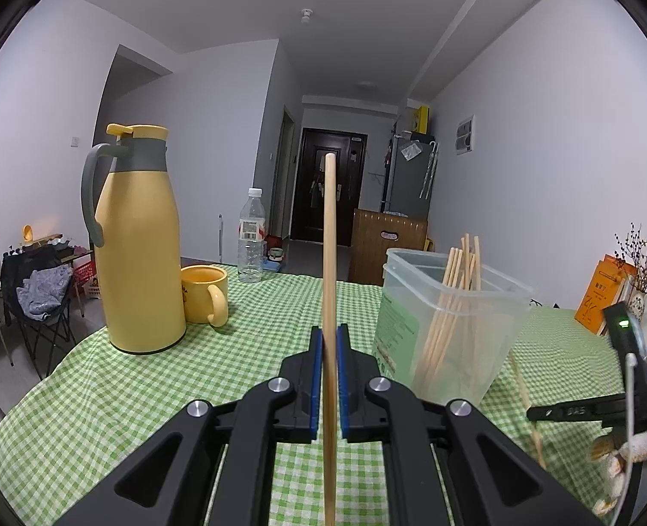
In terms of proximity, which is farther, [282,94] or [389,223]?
[282,94]

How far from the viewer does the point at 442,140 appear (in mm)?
2629

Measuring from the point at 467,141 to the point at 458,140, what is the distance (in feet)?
0.652

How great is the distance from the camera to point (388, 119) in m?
4.278

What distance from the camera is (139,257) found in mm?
275

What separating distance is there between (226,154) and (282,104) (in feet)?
3.776

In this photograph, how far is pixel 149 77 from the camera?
2.244 meters

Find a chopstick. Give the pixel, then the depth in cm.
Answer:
(330,235), 16.2 cm

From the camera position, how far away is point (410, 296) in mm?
244

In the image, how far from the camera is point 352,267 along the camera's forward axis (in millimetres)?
1354

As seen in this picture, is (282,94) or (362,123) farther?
(362,123)

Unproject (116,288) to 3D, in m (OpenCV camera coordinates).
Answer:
(-0.271, 0.032, 0.266)

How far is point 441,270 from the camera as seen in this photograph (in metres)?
0.337

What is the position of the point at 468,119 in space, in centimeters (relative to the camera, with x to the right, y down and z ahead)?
(134.1, -134.6, 191.1)

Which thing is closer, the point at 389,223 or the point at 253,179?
the point at 389,223

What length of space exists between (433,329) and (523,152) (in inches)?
64.89

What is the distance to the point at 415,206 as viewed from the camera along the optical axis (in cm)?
300.1

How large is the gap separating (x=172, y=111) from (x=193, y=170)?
879 mm
